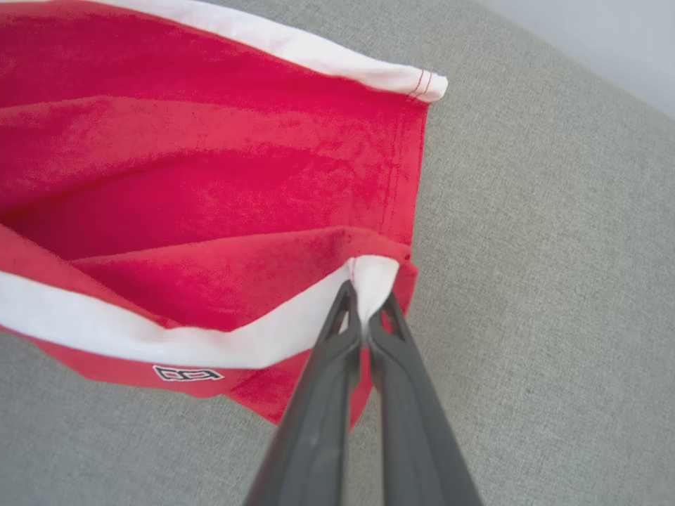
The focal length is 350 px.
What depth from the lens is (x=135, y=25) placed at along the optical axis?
0.186 metres

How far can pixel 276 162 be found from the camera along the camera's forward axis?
200 mm

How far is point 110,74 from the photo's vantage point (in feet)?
0.639

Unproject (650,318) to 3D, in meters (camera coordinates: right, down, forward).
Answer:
(0.212, 0.045, 0.209)

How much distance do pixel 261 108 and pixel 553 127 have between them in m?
0.203

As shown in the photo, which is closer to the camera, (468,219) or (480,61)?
(468,219)

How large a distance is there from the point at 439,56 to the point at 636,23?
0.805 ft

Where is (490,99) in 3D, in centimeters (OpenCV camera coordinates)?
(10.9, -11.0, 23.5)

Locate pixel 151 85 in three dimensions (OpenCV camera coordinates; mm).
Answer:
(-101, -91, 197)

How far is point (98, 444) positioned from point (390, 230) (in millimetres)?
190

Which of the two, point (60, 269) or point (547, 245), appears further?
point (547, 245)

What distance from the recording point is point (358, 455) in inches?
7.14

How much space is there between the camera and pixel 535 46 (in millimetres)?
260

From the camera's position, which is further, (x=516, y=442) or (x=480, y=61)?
(x=480, y=61)

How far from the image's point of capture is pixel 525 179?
0.221 m

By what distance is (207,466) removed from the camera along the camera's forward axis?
0.604ft

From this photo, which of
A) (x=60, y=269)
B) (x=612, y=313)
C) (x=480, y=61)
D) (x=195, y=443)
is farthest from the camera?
(x=480, y=61)

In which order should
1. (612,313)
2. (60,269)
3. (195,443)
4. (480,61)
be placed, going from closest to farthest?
(60,269) < (195,443) < (612,313) < (480,61)

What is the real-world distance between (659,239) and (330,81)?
255 millimetres

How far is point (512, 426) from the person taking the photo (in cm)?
18.8

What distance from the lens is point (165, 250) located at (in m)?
0.171

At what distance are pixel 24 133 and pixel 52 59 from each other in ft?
0.143

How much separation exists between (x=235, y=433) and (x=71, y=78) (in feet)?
0.679
